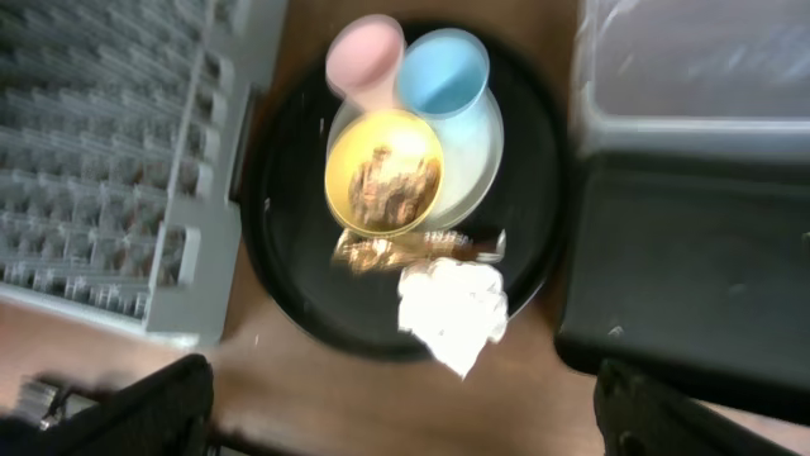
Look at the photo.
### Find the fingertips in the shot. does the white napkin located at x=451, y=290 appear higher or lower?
higher

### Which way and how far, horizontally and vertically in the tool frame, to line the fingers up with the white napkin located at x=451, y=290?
right 4.0 centimetres, then down 11.8 centimetres

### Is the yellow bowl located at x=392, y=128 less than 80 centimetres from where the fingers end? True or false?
true

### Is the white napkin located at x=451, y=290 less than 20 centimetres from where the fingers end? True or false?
false

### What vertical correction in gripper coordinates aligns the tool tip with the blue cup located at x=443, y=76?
up 4.1 centimetres

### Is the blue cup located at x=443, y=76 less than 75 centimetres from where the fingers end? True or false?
true

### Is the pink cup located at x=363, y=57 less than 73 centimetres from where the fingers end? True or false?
true

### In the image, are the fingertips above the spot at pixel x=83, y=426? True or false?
true

